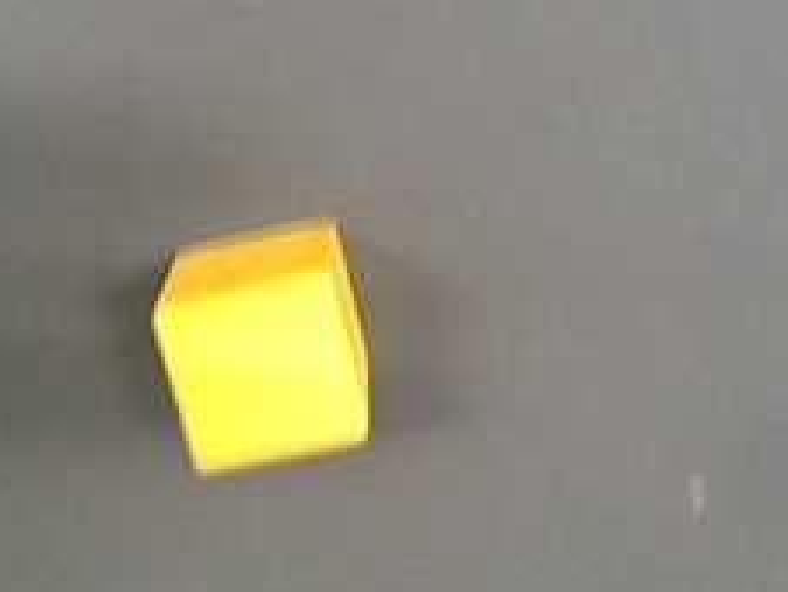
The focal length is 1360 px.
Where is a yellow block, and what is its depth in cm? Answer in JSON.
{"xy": [260, 338], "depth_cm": 36.2}
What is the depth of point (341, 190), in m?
0.403
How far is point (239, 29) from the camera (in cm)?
38.9
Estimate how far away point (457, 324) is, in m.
0.414
